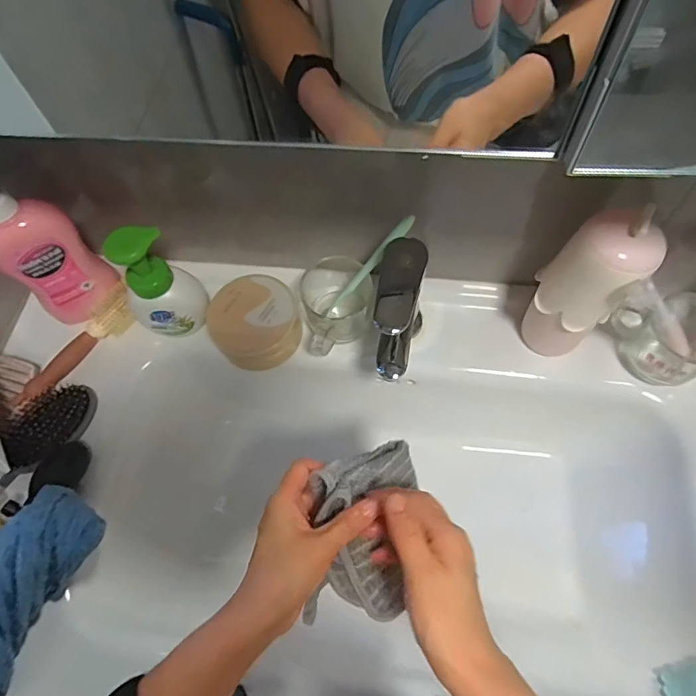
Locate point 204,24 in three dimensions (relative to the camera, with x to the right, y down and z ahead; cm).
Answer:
(-32.1, -72.6, 108.2)

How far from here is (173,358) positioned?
616mm

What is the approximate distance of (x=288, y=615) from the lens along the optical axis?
320 millimetres

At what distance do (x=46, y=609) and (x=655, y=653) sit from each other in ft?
2.007

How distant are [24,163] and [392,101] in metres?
0.506

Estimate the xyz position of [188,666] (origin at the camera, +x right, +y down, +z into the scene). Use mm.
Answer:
(-98, 196, 296)

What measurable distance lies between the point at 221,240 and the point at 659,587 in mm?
650

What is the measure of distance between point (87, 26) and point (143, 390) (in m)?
0.700

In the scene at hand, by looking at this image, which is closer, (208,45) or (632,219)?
(632,219)

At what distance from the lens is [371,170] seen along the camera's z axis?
0.589 metres

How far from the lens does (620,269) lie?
410 millimetres

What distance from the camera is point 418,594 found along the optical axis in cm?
29.2

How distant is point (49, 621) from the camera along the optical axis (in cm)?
48.8

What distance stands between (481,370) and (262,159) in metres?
0.381

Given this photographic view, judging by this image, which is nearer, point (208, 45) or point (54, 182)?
point (54, 182)

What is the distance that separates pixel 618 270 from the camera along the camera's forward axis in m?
0.411

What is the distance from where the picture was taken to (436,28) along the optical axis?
0.528 m

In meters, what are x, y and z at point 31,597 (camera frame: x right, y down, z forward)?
(-0.296, 0.233, 0.452)

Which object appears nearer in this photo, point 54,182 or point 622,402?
point 622,402

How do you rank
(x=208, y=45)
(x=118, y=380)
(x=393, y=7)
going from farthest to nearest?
(x=208, y=45), (x=118, y=380), (x=393, y=7)

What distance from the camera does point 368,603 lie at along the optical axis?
0.375 m

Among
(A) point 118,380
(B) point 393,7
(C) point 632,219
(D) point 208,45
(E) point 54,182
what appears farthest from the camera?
(D) point 208,45

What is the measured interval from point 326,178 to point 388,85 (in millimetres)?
133
